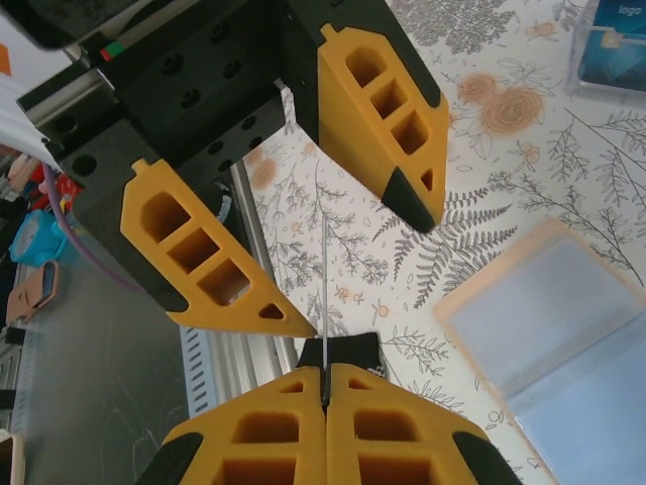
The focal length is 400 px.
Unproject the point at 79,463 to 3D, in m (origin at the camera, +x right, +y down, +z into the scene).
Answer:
(-0.289, 0.262, 0.466)

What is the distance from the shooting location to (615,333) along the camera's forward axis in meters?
0.223

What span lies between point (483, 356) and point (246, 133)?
205 mm

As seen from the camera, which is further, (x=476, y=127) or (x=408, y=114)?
(x=476, y=127)

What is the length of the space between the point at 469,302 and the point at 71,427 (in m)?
0.519

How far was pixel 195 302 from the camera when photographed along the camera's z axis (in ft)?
0.337

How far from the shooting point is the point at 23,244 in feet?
2.373

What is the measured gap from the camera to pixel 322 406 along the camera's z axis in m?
0.072

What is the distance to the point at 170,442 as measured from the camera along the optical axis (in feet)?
0.201

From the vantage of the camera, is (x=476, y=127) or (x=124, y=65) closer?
(x=124, y=65)

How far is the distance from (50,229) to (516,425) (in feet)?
2.592

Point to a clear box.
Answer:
[615,40]

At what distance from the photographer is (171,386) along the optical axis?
423 mm

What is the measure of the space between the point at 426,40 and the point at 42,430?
2.241 ft

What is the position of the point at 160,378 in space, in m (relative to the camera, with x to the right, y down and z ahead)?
(-0.181, 0.151, 0.438)

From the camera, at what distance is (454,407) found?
0.857 ft

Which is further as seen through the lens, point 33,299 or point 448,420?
point 33,299

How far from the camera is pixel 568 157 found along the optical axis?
27.7 centimetres
